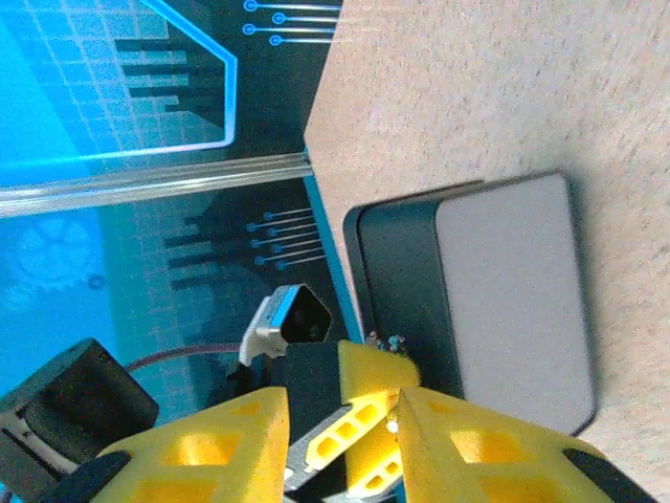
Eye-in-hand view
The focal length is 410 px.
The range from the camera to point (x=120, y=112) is 636 mm.
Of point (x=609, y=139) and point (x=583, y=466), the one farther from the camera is point (x=609, y=139).
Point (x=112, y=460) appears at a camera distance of 61 mm.
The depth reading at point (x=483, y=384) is 216 mm.
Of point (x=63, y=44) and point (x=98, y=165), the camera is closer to point (x=63, y=44).
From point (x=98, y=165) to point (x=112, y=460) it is 808 mm.
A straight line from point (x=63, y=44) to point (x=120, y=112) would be 138 mm long.
